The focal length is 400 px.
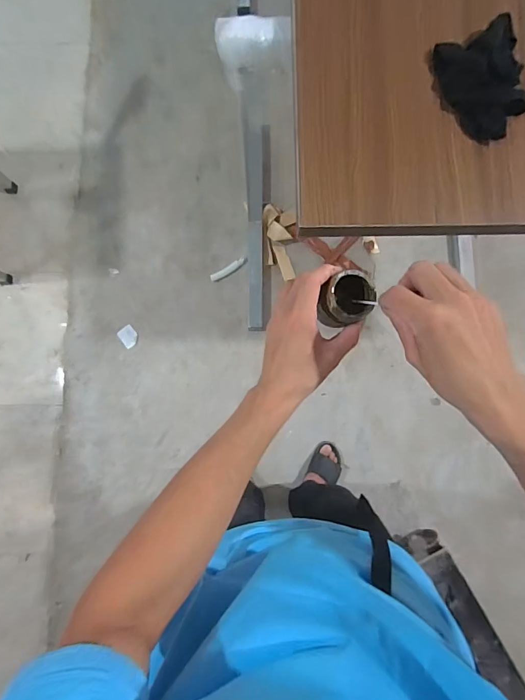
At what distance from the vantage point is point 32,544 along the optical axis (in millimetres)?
1402

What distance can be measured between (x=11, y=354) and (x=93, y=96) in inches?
42.60

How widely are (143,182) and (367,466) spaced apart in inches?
53.84

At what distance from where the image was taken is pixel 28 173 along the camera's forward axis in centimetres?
156.2

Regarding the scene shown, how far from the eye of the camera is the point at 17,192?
60.57 inches

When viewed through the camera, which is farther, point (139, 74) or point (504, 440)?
point (139, 74)

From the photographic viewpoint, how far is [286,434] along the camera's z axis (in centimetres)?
142.6

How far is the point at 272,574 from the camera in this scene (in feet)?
1.298

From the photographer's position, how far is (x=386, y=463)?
1.458m

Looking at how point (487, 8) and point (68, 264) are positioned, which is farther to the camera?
point (68, 264)

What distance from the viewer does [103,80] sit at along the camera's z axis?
1.577 metres

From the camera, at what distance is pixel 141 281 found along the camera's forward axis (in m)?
1.491

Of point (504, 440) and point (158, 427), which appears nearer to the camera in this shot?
point (504, 440)

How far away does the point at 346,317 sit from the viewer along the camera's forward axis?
412 mm

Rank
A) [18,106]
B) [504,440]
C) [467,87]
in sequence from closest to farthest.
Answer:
[504,440]
[467,87]
[18,106]

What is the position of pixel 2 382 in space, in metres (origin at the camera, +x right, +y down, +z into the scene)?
(-0.927, 0.114, 1.418)

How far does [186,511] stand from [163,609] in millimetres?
81

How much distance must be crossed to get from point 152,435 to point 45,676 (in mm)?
1204

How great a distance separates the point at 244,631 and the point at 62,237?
1.576 meters

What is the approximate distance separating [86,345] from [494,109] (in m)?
1.333

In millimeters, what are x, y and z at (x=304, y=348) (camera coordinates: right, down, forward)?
(41, -2, 398)

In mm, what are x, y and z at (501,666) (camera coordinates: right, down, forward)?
(631, 836, 1088)

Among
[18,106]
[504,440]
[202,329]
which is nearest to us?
[504,440]
